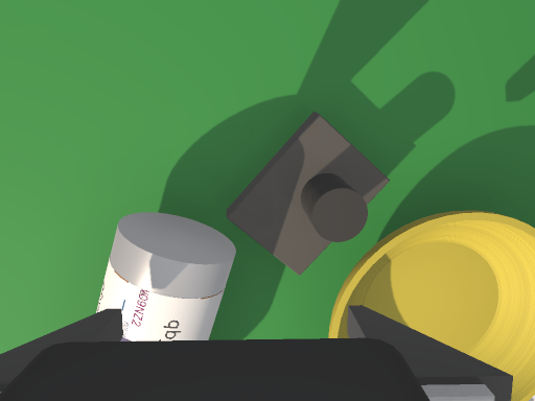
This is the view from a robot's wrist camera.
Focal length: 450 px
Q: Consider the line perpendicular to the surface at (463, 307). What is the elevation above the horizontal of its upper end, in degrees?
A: 90 deg
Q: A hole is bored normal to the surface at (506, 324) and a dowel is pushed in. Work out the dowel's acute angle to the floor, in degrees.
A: 56 deg
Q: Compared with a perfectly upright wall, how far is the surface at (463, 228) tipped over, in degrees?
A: 49 deg
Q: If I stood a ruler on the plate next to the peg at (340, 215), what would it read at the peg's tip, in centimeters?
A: 2.6 cm
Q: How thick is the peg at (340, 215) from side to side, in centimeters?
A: 2.3 cm
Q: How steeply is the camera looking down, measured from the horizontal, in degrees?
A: 73 deg
